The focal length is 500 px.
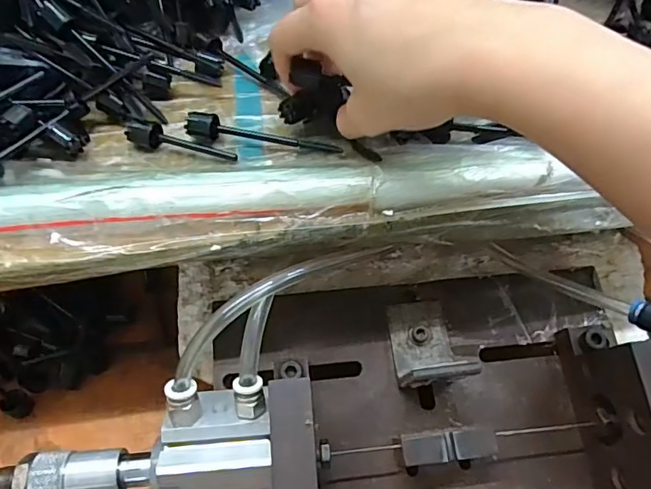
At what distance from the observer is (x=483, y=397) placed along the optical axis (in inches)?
11.73

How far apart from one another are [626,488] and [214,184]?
25.9 centimetres

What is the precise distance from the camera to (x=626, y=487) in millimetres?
258

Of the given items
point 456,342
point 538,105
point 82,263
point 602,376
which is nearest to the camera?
point 538,105

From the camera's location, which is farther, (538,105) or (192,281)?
(192,281)

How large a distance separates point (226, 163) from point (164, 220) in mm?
52

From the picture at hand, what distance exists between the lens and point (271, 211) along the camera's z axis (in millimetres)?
243

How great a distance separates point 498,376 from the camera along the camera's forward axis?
0.302 metres

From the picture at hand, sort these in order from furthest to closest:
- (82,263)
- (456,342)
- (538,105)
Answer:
(456,342)
(82,263)
(538,105)

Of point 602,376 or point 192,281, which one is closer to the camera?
point 602,376

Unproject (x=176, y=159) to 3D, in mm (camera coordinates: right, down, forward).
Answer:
(-82, -47, 278)

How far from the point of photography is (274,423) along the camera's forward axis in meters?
0.224

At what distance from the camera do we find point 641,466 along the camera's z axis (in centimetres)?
24.4

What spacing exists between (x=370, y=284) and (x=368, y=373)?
0.061 m

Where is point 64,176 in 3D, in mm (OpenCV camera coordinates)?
(-134, -35, 258)

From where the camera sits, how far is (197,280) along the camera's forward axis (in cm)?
33.2

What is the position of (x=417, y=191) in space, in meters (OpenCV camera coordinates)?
(0.045, -0.026, 0.244)

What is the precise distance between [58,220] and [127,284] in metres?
0.143

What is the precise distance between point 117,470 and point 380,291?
0.579 feet

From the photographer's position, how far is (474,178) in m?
0.248

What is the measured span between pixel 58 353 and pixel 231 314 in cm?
17.2

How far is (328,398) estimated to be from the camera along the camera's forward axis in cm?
29.5

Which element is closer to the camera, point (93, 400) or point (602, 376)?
point (602, 376)
